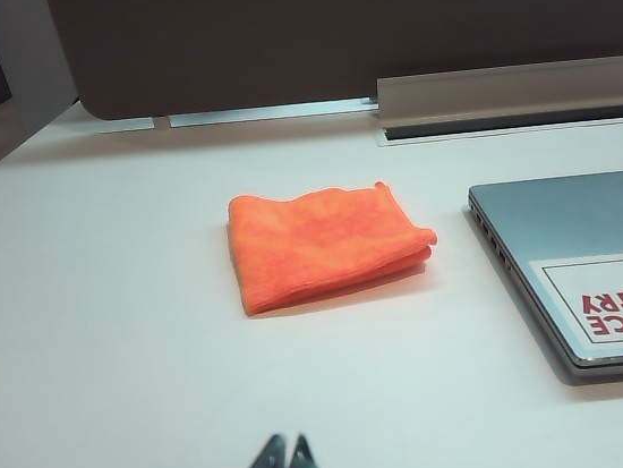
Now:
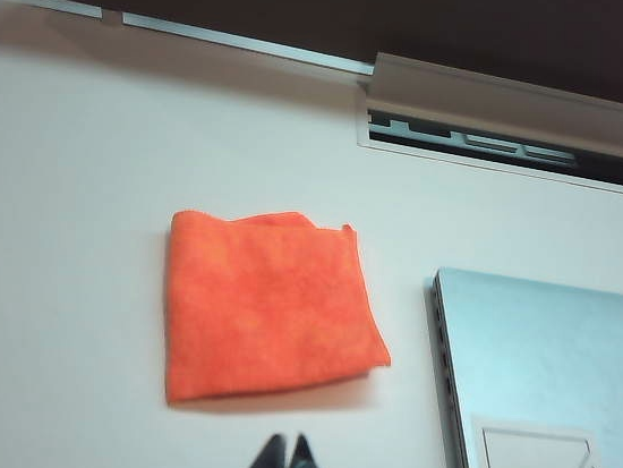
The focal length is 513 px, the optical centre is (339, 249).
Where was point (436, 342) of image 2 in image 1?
[483, 236]
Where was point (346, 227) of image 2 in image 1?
[378, 183]
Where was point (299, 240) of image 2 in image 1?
[338, 197]
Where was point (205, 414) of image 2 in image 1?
[282, 316]
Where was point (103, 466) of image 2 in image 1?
[200, 360]
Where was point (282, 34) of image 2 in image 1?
[296, 95]
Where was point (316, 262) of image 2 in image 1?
[356, 206]
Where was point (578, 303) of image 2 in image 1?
[613, 179]
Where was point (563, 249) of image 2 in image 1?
[591, 163]
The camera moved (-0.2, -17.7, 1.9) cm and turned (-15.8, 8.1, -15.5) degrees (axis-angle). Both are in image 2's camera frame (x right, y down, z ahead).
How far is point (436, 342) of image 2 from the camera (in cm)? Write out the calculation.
Match in image 1: (483, 236)
Lens distortion: small
Corrected for the turn = (483, 236) rotated by (15.8, -8.1, 15.5) degrees = (429, 124)
Shift in y = 124 - 342 = -218 px
Pixels from centre = 124 - 249 = -125 px
Depth = (focal length * move down - pixels from centre * move ahead) / shift = (513 * (-17.7) - (-125) * 1.9) / (-218) = (-9080.1 - (-237.5)) / (-218) = -8842.6 / (-218) = 40.6 cm
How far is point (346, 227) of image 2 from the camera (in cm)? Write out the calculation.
Match in image 1: (378, 183)
Lens distortion: small
Corrected for the turn = (378, 183) rotated by (15.8, -8.1, 15.5) degrees = (344, 36)
Shift in y = 36 - 227 = -191 px
Pixels from centre = 36 - 249 = -213 px
Depth = (focal length * move down - pixels from centre * move ahead) / shift = (513 * (-17.7) - (-213) * 1.9) / (-191) = (-9080.1 - (-404.7)) / (-191) = -8675.4 / (-191) = 45.4 cm
